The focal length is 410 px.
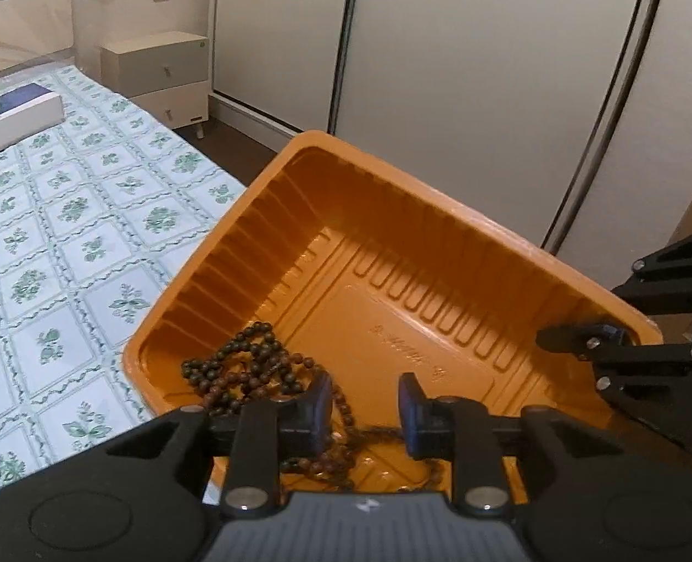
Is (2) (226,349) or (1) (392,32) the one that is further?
(1) (392,32)

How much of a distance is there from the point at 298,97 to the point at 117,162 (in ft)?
3.64

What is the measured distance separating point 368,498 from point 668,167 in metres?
1.04

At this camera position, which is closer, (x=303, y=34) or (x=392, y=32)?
(x=392, y=32)

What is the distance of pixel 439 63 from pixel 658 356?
1118 millimetres

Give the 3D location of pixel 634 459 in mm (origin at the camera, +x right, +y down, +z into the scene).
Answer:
(55, 35, 59)

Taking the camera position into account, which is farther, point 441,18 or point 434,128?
point 434,128

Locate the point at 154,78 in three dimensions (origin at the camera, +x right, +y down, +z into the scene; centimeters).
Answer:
(-76.5, -79.2, 134.5)

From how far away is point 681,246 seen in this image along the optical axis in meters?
0.16

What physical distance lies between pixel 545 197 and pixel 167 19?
5.800ft

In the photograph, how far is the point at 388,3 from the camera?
1.03 meters

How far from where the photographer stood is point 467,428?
0.272 ft

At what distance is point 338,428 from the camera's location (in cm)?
25.1

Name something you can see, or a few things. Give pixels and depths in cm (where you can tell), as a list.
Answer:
- orange plastic tray [488, 240]: 21.7 cm
- brown bead necklace [246, 367]
- white nightstand [159, 77]: 135.5 cm

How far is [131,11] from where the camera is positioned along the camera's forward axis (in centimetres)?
133.0

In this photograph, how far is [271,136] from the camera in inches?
64.18

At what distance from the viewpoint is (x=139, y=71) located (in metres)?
1.28

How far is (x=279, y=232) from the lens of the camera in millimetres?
288
